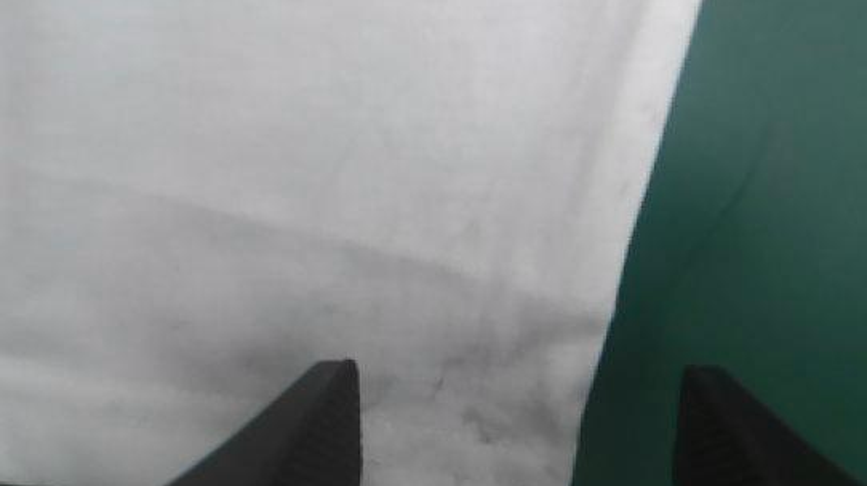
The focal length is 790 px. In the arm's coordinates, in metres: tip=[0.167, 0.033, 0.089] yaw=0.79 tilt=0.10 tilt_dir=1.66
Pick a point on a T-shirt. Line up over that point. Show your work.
T-shirt: pixel (354, 106)
Where the gripper would land: (513, 372)
Gap right in the image ≈ -0.026 m
Gap up in the image ≈ 0.045 m
Image right, in the arm's axes = (cos(yaw), sin(yaw)) = (cos(0.79), sin(0.79)) = (0.704, 0.710)
Image up, in the arm's axes = (-sin(yaw), cos(yaw)) = (-0.710, 0.704)
Move = gap right × image right + gap up × image up = -0.026 × (0.704, 0.710) + 0.045 × (-0.710, 0.704) = (-0.050, 0.013) m
Target = tip + move = (0.167, 0.033) + (-0.050, 0.013) = (0.117, 0.046) m
Length of the move = √((-0.050)² + 0.013²) = 0.052 m
Already lined up (within 0.02 m)? 0.052 ≥ 0.02, so no
